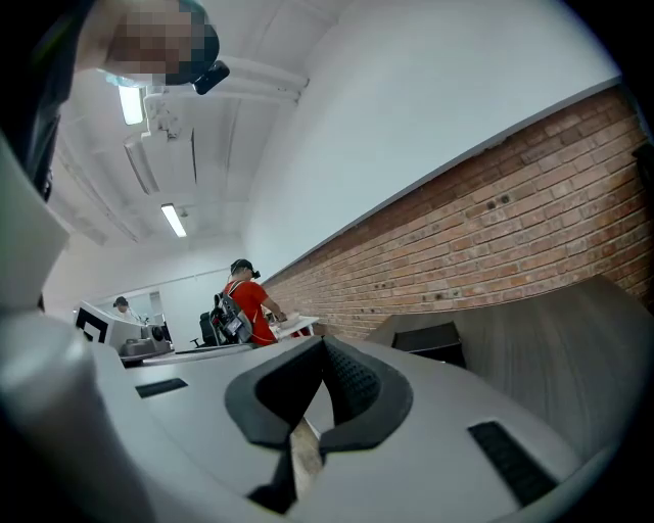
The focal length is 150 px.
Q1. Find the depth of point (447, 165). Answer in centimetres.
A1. 50.3 centimetres

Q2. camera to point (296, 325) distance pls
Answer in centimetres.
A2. 150.6 centimetres

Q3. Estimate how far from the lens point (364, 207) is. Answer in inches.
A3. 33.8 inches

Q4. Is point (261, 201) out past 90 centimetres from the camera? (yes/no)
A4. yes

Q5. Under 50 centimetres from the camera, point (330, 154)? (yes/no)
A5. no

